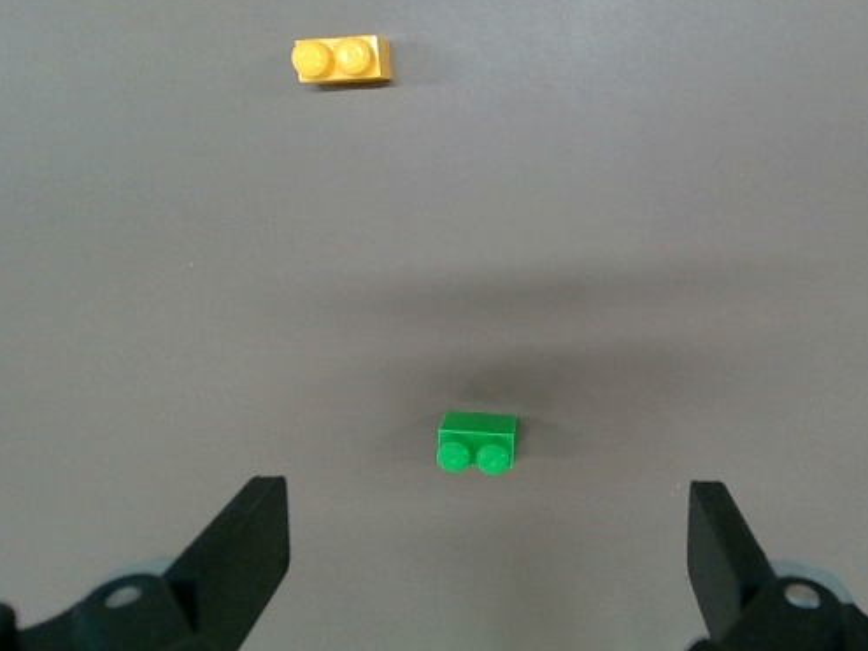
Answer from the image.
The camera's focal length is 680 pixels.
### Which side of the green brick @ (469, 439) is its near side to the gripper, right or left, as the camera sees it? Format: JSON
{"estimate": "right"}

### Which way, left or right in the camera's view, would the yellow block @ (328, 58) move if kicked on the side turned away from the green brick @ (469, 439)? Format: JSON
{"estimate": "right"}

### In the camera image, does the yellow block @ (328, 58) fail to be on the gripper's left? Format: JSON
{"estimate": "no"}

